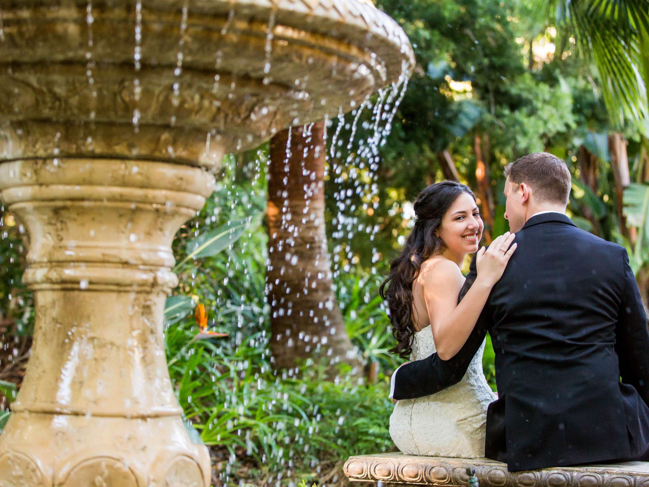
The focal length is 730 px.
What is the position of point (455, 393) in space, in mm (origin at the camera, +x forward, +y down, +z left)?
(2787, 575, -503)

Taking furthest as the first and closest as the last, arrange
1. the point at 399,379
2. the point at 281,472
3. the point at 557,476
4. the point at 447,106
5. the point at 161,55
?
the point at 447,106 → the point at 281,472 → the point at 399,379 → the point at 557,476 → the point at 161,55

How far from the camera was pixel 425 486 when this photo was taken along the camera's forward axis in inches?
103

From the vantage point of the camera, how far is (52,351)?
88.1 inches

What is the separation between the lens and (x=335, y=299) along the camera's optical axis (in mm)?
6368

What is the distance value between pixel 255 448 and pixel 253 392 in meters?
0.49

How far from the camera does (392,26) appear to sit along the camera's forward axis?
2290 millimetres

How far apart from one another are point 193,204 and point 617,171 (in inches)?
407

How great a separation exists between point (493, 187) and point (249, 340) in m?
7.43

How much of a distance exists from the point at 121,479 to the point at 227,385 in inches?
140

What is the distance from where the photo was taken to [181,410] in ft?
7.74

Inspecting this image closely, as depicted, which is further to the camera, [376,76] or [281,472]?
[281,472]

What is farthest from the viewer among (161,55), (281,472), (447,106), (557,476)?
(447,106)

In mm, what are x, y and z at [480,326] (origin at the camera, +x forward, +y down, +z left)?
(2666, 304, -572)

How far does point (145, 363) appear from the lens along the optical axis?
227 cm

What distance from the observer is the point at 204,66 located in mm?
2108

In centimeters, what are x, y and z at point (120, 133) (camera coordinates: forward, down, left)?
(224, -34, 63)

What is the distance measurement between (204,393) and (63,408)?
2.99 m

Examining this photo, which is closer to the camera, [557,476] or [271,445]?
[557,476]

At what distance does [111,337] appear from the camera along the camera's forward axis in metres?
2.22

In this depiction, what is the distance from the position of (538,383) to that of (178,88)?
1.51m

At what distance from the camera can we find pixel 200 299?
6496 mm

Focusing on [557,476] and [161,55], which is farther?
[557,476]
